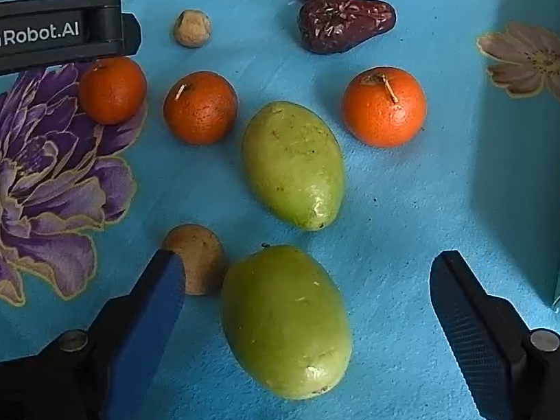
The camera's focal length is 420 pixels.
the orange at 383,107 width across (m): 0.035
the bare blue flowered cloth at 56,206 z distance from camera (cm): 18.0
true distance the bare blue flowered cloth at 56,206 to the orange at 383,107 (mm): 161
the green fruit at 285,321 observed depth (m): 0.110
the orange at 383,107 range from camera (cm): 16.4
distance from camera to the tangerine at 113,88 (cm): 19.9
